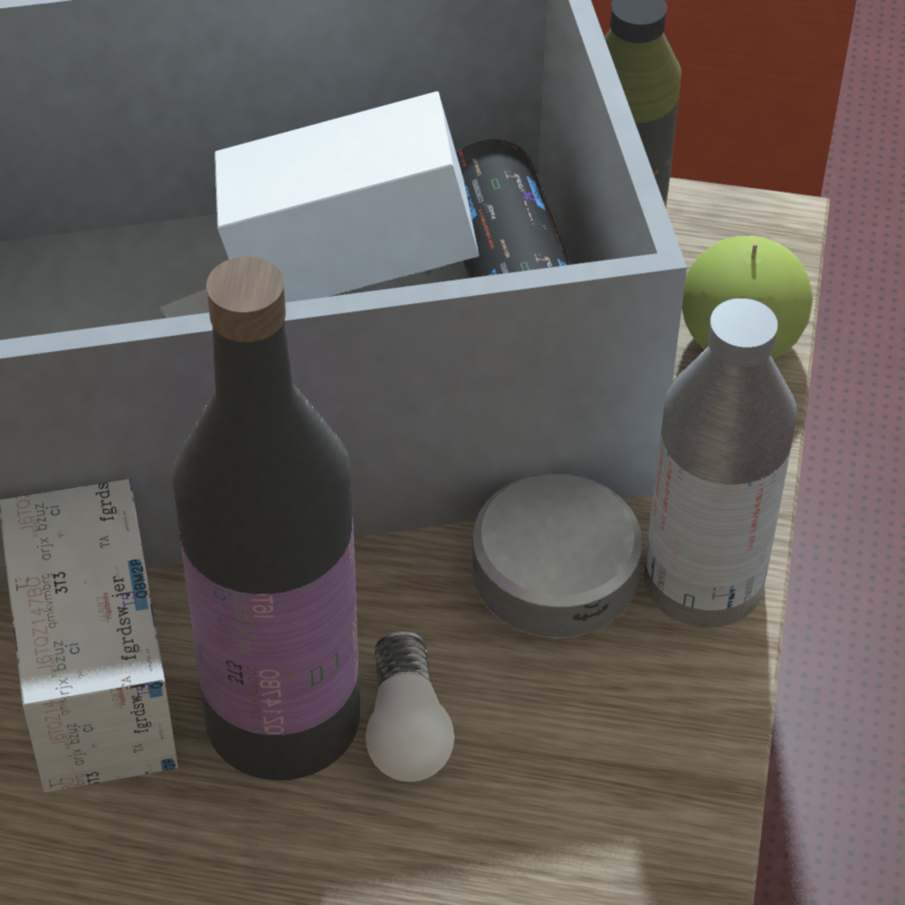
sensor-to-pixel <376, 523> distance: 1177mm
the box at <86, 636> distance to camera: 1050mm
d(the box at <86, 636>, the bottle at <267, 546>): 145mm
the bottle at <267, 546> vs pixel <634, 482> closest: the bottle at <267, 546>
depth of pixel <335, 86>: 1275mm
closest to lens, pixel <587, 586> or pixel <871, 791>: pixel <587, 586>
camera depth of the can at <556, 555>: 1133mm
